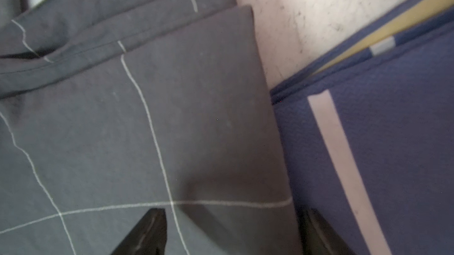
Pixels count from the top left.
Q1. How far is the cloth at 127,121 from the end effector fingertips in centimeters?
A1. 7.1 centimeters in a straight line.

